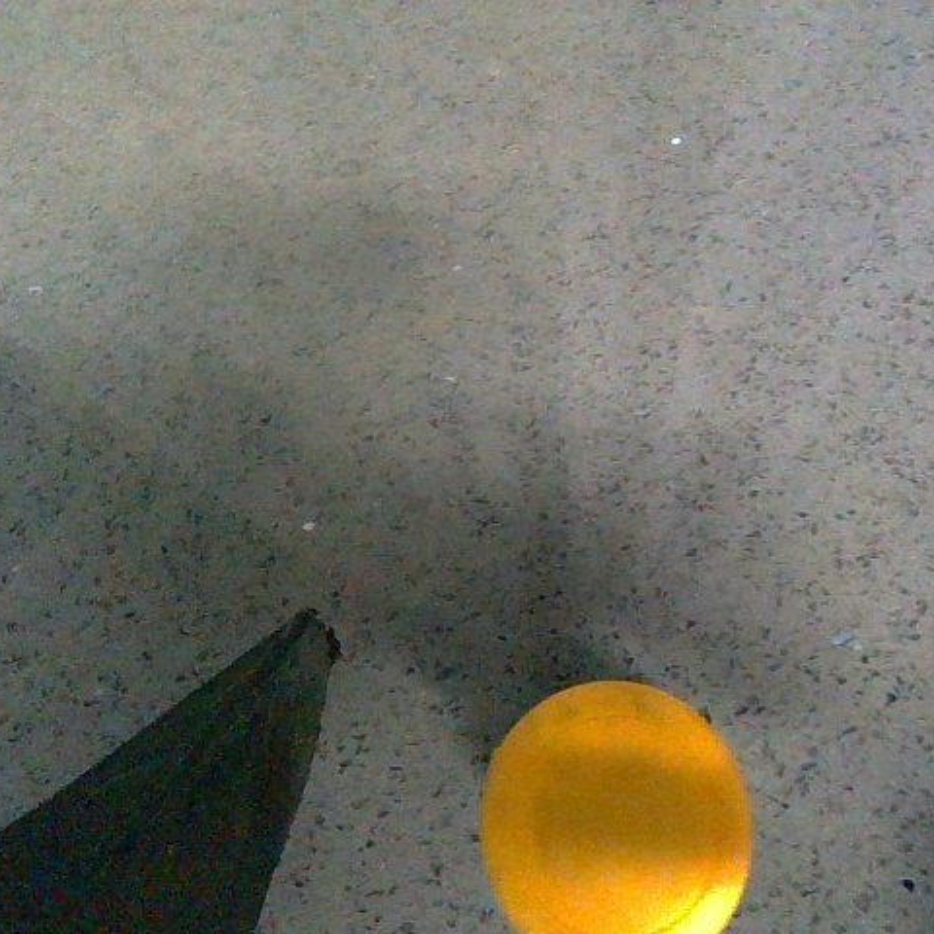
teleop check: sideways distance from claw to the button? Measured left/right from the fingertips, the button sits 0.002 metres to the left.
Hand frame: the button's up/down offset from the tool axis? The gripper's vertical error to the button, expressed in its own frame, is 0.021 metres down.
